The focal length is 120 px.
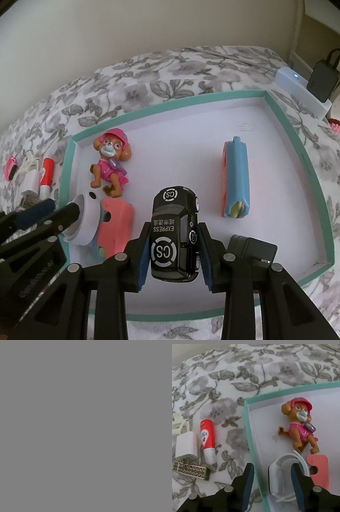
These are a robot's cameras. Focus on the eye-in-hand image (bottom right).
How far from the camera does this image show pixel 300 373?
22.7 centimetres

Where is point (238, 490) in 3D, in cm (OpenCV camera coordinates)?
(-1.4, 4.5, 7.8)

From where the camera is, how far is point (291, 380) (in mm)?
224

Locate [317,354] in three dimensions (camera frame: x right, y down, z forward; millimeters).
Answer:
(158, -203, 253)

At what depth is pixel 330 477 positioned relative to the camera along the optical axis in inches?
5.43

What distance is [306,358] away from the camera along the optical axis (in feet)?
0.82

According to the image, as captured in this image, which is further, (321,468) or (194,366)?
(194,366)

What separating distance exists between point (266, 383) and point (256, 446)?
127 mm

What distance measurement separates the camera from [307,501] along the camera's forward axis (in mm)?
63

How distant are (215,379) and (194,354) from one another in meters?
0.27

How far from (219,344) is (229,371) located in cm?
22.9

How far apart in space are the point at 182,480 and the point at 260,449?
0.16m

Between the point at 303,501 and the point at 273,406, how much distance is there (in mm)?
162

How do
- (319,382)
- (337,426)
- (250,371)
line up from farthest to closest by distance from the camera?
(250,371), (319,382), (337,426)

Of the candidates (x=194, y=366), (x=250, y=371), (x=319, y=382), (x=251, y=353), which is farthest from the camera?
(x=194, y=366)

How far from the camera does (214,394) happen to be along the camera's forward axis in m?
0.24

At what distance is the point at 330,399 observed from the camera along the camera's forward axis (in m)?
0.19

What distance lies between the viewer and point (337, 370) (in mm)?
214

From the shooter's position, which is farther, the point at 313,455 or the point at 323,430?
the point at 323,430

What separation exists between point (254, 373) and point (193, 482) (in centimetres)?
24.5

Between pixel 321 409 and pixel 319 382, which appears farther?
pixel 319 382

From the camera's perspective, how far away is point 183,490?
0.561 ft

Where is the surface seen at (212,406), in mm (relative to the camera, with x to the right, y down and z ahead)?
(-87, -43, 229)
